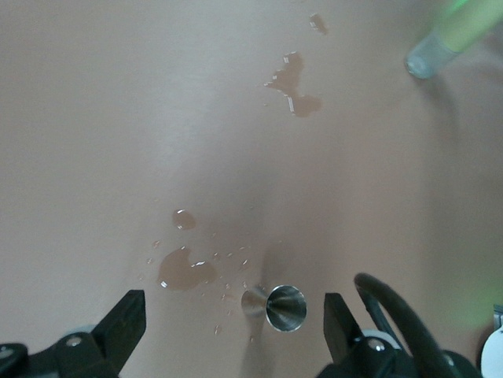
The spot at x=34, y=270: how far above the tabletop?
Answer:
It's 0.000 metres up.
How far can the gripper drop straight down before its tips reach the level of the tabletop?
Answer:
The tips are 0.267 metres up.
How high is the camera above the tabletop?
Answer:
The camera is at 0.438 metres.
